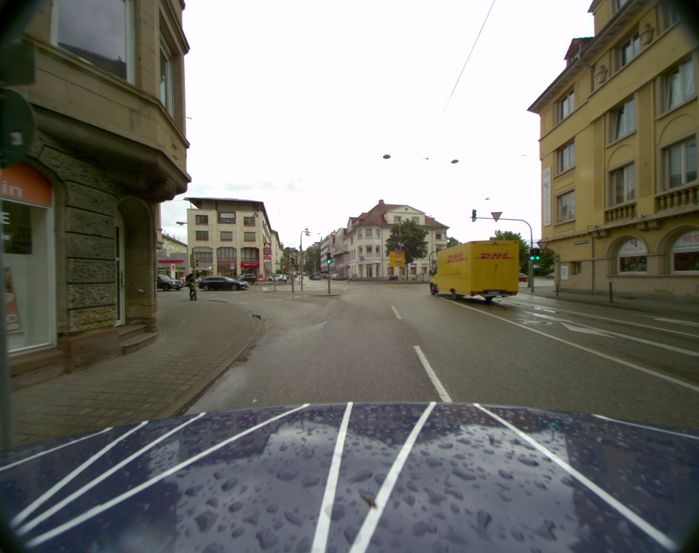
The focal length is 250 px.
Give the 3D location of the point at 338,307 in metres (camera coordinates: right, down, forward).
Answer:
(-0.61, 1.35, 11.57)

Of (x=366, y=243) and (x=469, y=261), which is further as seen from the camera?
(x=366, y=243)

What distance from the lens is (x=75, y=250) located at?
3.75 m

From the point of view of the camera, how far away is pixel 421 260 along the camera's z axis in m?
51.2

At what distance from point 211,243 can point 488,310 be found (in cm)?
5004

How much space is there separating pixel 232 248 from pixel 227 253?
140 cm

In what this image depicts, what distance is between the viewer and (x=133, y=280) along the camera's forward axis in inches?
212

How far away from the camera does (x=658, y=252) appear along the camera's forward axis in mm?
10855

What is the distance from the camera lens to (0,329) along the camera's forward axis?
132 inches

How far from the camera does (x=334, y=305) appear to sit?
12.6 metres

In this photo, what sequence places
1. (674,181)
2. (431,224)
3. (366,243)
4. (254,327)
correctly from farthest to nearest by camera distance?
1. (431,224)
2. (366,243)
3. (674,181)
4. (254,327)

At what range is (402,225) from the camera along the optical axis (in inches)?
1633

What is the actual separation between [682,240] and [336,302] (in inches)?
605

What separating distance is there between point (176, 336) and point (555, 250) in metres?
22.4

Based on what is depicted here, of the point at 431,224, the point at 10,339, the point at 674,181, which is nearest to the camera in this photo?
the point at 10,339

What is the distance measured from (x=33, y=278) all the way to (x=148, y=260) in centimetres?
200

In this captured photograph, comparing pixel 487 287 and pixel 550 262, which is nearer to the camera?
pixel 487 287

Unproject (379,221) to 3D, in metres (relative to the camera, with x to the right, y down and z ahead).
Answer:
(5.73, -11.60, 49.19)

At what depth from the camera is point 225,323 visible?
841cm

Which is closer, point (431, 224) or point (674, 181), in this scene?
point (674, 181)

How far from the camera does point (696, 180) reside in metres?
9.33

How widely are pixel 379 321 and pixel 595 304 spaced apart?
1070 cm

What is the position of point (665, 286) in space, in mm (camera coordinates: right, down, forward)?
(13623, 298, 10609)
